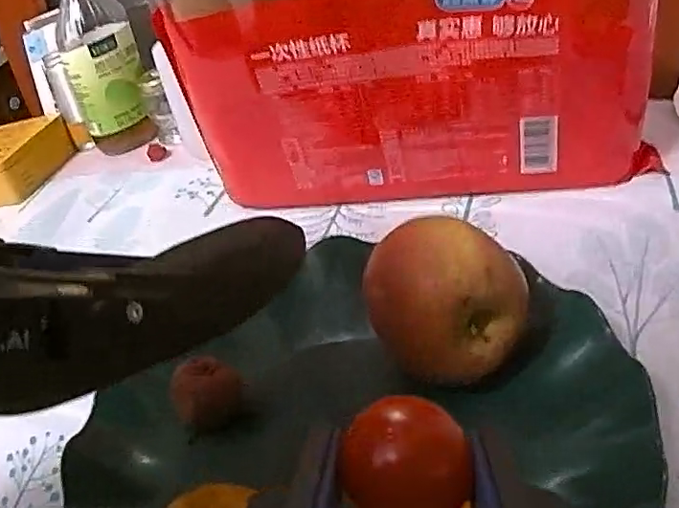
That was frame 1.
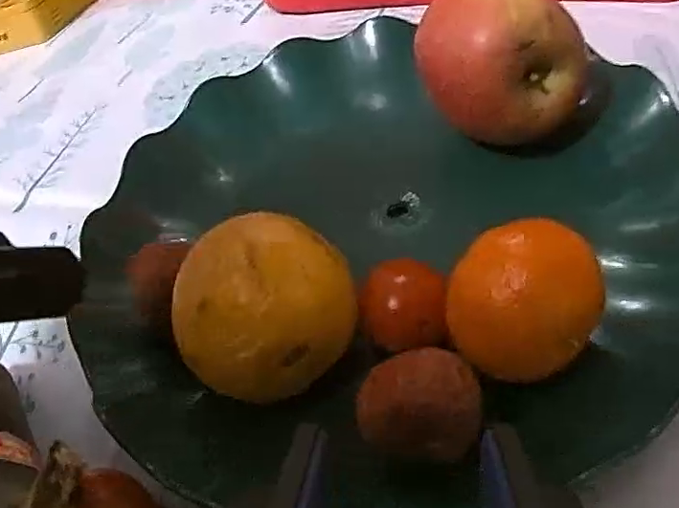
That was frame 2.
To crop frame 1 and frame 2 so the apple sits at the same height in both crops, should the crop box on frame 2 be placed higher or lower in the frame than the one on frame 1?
Higher.
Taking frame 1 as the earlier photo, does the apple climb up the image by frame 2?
Yes.
